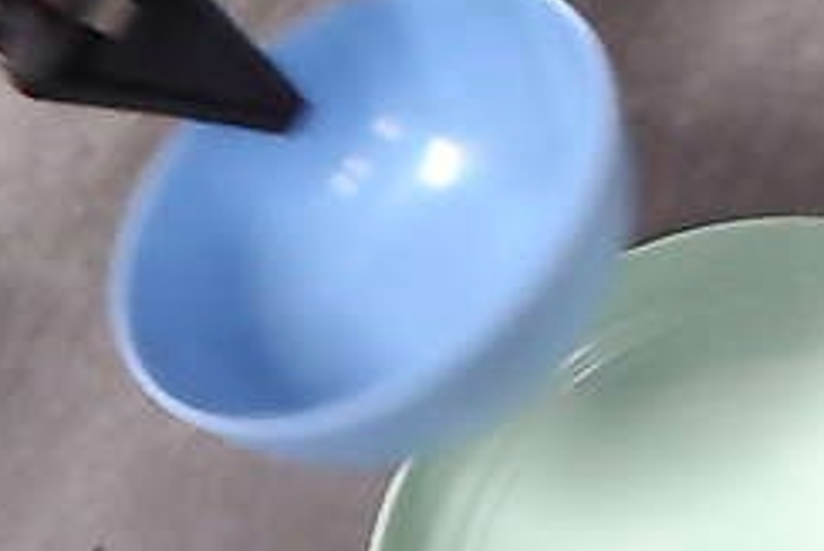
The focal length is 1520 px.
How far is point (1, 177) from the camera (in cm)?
59.5
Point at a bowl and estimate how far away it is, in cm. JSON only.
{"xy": [363, 211], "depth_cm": 42.4}
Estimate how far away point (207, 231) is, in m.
0.413
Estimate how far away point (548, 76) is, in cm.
38.3
